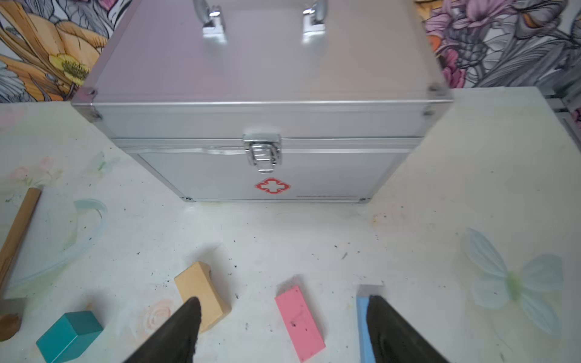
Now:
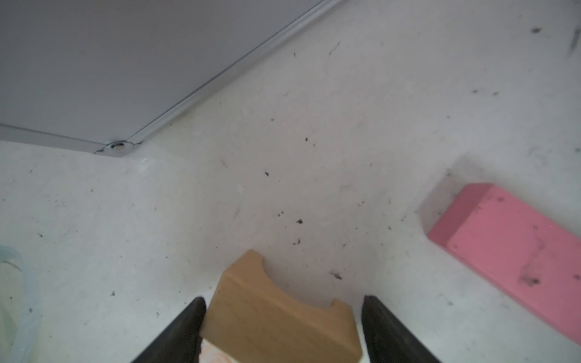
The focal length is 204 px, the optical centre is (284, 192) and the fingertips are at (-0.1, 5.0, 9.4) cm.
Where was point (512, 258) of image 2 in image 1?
[291, 313]
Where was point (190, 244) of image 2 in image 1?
[187, 250]
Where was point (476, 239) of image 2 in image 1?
[284, 301]
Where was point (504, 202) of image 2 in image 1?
[297, 292]
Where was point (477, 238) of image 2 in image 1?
[285, 301]
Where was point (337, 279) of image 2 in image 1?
[236, 298]
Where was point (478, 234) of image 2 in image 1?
[286, 299]
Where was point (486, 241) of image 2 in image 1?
[287, 303]
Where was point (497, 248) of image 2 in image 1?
[289, 307]
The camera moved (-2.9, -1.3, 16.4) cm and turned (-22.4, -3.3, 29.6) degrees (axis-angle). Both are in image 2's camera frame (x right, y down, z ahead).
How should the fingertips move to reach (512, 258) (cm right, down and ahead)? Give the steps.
Same point in image 1: (291, 313)
Lens distortion: small
With the camera's turn undone = (291, 313) rotated by (22.4, 3.3, -29.6) degrees = (334, 206)
Shift in x = 334 - 512 = -178 px
Pixels from centre = 334 - 284 = 50 px
Depth = (focal length * move right - pixels from centre * move ahead) / shift = (204 * (-2.9) - 50 * 16.4) / (-178) = (-591.6 - 820) / (-178) = -1411.6 / (-178) = 7.9 cm
Right of the camera ≈ 8.9 cm
Down from the camera ≈ 2.4 cm
From the fingertips = (right, down, depth) - fingertips = (8.9, 2.4, 7.9) - (-0.1, 5.0, 9.4) = (9.0, -2.6, -1.5) cm
Between the fingers? no
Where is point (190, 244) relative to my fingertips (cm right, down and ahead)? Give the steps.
Same point in image 1: (187, 250)
Lens distortion: small, but non-square pixels can throw off triangulation
Depth ≈ 11.7 cm
Right of the camera ≈ -5.4 cm
Down from the camera ≈ 2.8 cm
From the fingertips = (right, down, depth) - fingertips = (-5.4, 2.8, 11.7) - (-0.1, 5.0, 9.4) = (-5.3, -2.2, 2.3) cm
Between the fingers? no
